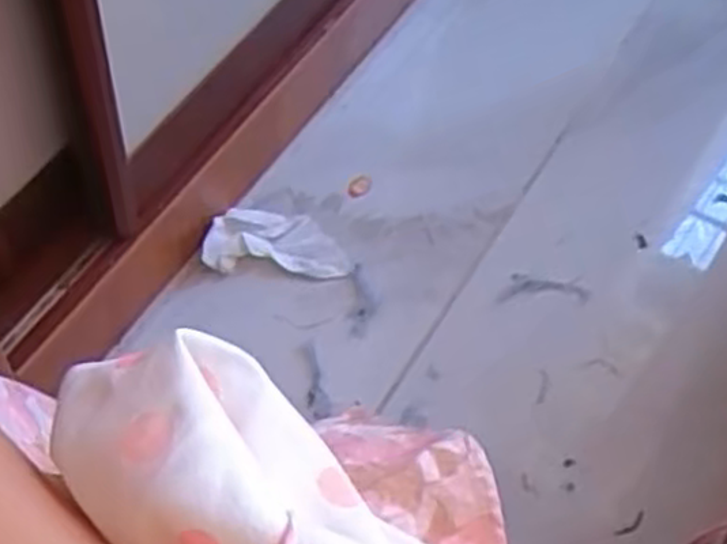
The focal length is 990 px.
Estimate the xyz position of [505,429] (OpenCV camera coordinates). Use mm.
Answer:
(100, 112, 724)

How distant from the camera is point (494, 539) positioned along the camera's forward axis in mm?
271

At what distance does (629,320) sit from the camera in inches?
30.78

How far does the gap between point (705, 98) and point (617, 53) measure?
87 mm

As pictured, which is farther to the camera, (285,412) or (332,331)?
(332,331)

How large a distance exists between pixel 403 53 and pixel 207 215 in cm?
26.2

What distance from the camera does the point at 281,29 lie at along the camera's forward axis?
76.1 centimetres

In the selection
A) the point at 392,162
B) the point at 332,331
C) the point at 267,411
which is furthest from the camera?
the point at 392,162

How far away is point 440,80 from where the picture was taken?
0.902m

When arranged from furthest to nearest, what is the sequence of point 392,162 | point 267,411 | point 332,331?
1. point 392,162
2. point 332,331
3. point 267,411

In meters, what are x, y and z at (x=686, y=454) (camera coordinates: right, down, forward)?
(0.229, 0.131, 0.737)

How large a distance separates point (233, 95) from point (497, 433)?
0.308 metres

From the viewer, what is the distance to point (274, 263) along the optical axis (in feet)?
2.615

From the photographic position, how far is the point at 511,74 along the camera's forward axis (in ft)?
2.972

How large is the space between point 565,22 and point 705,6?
13.2 centimetres

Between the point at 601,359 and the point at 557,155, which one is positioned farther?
the point at 557,155

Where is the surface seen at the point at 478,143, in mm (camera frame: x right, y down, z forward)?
(98, -112, 868)

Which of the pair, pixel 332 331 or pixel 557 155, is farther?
pixel 557 155

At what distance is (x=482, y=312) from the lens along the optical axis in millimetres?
779

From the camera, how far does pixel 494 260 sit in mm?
806

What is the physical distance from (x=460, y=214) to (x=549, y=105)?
13.8cm

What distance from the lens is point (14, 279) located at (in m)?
0.664

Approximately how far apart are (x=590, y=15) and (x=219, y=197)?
412 mm
